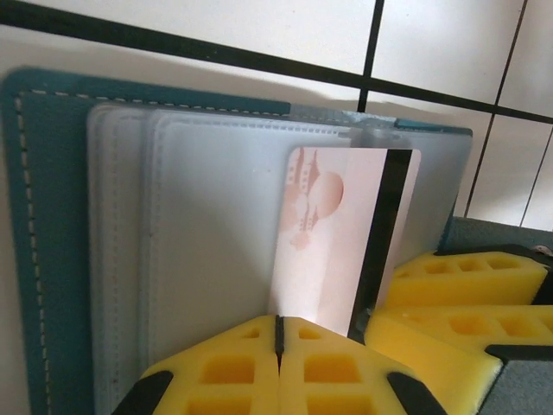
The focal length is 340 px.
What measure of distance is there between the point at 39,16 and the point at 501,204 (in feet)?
0.781

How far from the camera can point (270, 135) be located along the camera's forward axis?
0.071m

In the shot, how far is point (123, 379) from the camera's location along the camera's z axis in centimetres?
7.2

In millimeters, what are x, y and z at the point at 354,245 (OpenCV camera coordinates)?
(24, 11, 104)

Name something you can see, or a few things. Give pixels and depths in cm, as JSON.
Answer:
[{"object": "pinkish credit card", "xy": [328, 225], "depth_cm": 9.4}]

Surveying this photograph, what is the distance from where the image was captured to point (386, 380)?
6.0cm

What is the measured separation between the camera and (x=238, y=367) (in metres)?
0.071

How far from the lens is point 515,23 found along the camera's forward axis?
0.152m

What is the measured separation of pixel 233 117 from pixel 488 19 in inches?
5.22

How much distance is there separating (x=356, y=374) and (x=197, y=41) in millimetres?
75

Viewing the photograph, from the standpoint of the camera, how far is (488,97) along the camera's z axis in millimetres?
157

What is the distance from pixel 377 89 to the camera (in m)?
0.109

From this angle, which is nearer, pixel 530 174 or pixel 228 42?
pixel 228 42

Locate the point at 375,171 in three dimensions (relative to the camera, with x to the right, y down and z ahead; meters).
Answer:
(0.029, -0.011, 0.098)

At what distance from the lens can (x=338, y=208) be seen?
9.4cm

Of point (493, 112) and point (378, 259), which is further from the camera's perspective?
point (493, 112)

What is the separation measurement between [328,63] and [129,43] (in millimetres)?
53

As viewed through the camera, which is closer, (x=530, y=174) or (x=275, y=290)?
(x=275, y=290)
